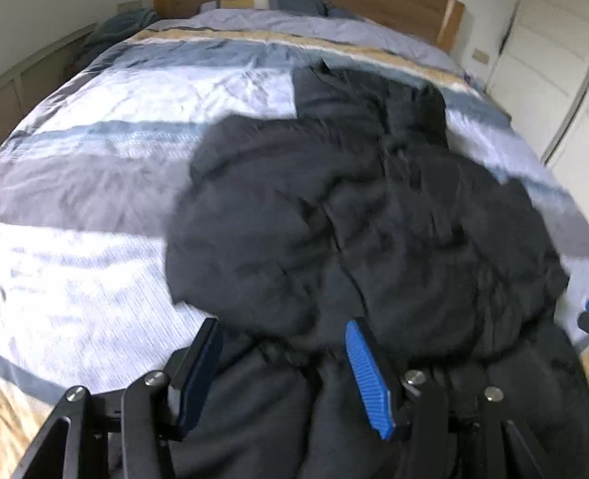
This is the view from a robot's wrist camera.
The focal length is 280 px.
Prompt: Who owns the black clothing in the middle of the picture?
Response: The photo can't tell us that.

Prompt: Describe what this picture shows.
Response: Two black gripper arms, one with a blue fingertip, reach toward dark padded clothing spread out on a bed with striped bedding.

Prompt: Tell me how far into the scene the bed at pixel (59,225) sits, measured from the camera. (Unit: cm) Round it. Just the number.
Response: 26

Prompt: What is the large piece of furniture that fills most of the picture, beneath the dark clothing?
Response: A bed

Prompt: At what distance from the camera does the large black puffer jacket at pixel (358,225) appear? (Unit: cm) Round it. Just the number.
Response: 21

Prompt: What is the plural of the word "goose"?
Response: Geese

